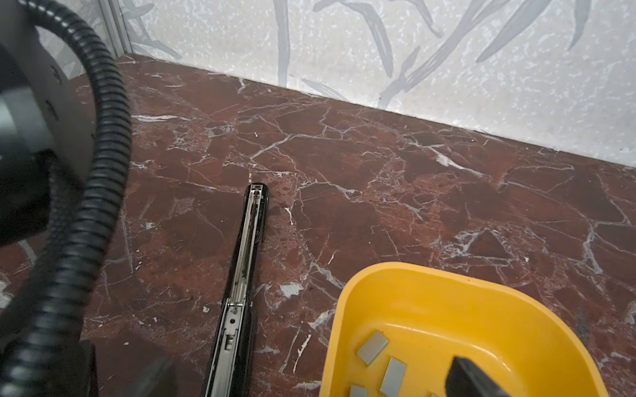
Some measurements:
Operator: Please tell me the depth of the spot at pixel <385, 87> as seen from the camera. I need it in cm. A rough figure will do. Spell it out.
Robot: fifty-eight centimetres
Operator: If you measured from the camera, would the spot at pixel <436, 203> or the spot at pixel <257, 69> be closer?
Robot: the spot at pixel <436, 203>
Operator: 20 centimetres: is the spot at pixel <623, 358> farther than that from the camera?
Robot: yes
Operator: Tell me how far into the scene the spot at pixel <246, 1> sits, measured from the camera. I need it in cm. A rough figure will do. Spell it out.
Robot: fifty-seven centimetres
